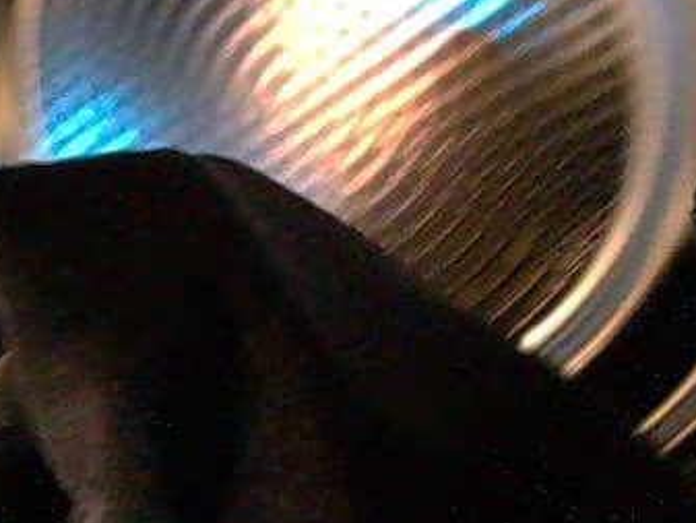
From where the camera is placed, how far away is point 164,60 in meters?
0.42

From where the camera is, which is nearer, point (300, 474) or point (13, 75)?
point (300, 474)

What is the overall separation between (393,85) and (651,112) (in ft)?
0.38

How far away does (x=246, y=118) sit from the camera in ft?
1.36

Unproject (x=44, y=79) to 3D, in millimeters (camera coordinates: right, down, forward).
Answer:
(-160, -96, 433)

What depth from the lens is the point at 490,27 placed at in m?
0.37

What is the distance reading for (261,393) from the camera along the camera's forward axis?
0.07 meters

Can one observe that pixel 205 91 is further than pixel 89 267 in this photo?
Yes

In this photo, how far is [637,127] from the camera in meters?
0.36

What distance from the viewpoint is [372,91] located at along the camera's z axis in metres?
0.40

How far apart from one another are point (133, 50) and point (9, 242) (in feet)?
1.22

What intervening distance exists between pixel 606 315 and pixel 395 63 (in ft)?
0.50

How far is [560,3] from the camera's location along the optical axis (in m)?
0.36

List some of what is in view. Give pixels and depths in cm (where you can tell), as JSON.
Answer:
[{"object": "washer drum", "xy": [370, 23], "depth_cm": 38.7}, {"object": "dark garment", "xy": [228, 418]}]

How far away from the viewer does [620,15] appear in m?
0.35

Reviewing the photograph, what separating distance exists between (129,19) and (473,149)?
18.7 centimetres

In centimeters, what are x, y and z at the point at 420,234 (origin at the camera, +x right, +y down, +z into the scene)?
(3.5, -1.3, 40.2)
